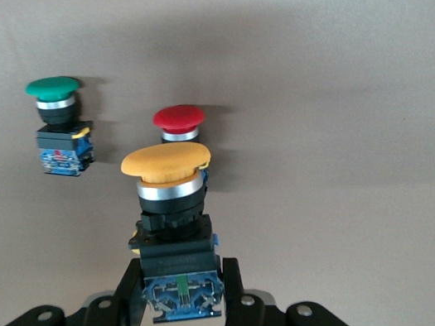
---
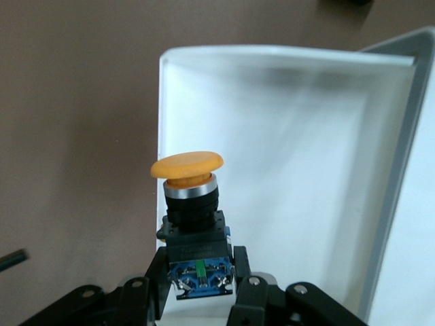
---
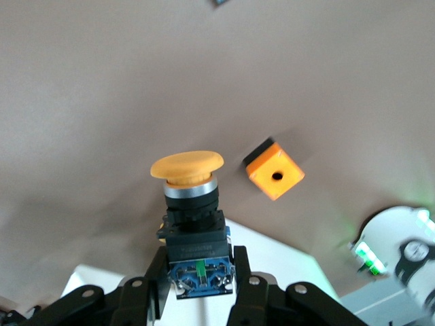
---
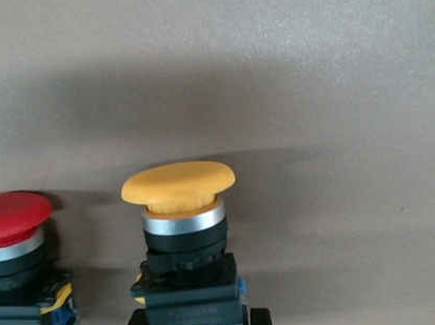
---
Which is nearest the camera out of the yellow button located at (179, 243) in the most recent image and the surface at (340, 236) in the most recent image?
the yellow button located at (179, 243) in the most recent image
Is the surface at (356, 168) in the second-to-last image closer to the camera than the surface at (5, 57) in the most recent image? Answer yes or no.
no
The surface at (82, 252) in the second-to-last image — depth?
about 23.4 inches
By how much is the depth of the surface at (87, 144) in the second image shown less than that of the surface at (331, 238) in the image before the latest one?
8.6 inches
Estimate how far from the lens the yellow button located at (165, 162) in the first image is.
about 5.6 inches
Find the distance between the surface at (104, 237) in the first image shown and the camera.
about 13.0 inches
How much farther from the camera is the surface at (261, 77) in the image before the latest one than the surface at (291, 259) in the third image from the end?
6.6 inches
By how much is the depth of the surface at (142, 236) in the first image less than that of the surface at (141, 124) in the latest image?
0.9 inches
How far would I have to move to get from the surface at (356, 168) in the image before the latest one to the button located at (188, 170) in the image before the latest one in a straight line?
about 20.6 inches
